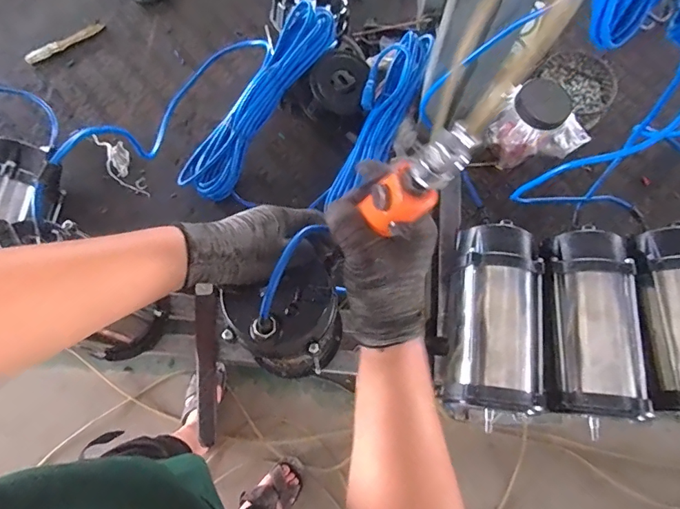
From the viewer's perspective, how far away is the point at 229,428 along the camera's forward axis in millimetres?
1373

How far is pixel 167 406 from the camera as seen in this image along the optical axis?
1399 millimetres

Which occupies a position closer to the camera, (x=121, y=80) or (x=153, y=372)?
(x=121, y=80)

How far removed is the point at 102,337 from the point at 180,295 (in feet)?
0.408

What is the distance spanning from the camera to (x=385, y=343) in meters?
0.367

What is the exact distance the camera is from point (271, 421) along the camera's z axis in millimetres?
1394

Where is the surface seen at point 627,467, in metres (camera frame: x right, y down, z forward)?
(0.887, 0.657, 1.371)

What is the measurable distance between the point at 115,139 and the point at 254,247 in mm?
540

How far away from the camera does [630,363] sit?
572mm

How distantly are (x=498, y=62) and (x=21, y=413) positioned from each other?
1.583 meters

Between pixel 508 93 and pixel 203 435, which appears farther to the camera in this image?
pixel 508 93

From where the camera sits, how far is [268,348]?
0.450m

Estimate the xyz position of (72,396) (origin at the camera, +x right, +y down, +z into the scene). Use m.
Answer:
(-0.832, 0.443, 1.383)

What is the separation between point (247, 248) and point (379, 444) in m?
0.200

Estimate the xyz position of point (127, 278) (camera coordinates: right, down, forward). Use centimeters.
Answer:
(-17.0, 1.9, 35.4)

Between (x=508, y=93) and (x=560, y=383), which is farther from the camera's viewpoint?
(x=508, y=93)

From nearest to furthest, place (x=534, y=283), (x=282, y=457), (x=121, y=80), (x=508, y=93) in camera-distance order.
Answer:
(x=534, y=283) → (x=508, y=93) → (x=121, y=80) → (x=282, y=457)

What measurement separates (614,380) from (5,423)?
1.591 meters

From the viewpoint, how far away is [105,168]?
77.1 centimetres

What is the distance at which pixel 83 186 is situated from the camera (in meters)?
0.750

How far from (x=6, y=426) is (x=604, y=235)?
64.19 inches

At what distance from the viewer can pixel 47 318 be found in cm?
32.3

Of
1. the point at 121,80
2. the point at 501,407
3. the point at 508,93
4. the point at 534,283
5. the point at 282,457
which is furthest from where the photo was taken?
the point at 282,457
